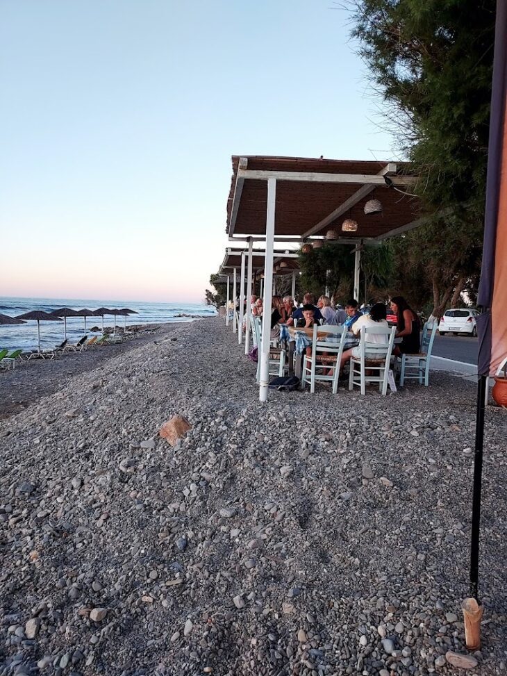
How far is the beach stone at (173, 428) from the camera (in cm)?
415.2
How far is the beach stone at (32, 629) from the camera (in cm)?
230.7
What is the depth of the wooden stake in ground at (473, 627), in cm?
197.9
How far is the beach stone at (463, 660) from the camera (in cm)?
195.8
